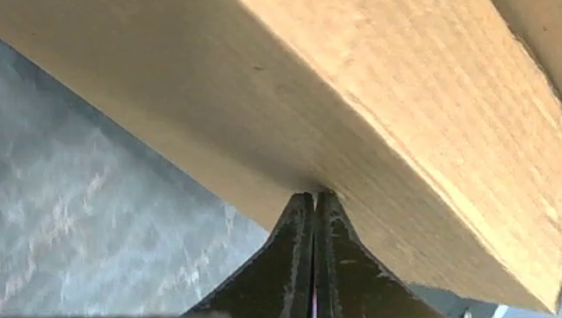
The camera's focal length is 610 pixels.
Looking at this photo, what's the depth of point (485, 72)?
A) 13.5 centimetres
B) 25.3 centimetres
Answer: A
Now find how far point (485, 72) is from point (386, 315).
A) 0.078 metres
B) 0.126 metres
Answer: A
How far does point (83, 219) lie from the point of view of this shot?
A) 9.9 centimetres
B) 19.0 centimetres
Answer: B
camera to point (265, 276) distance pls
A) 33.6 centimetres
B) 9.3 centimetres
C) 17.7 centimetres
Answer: B
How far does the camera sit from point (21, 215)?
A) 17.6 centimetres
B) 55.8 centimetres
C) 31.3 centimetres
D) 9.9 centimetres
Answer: A
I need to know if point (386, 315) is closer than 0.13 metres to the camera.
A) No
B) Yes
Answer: B
